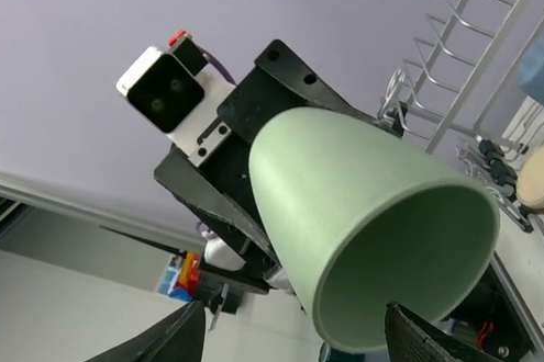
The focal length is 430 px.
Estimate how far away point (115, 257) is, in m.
3.313
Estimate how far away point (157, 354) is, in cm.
10.2
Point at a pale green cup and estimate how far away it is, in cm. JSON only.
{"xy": [362, 257], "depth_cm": 21.0}
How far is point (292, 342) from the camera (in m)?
3.057
